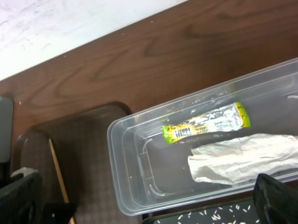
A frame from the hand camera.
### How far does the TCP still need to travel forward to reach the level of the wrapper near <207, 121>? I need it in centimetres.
About 22.8cm along the axis.

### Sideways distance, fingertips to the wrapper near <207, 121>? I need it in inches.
3.7in to the right, approximately.

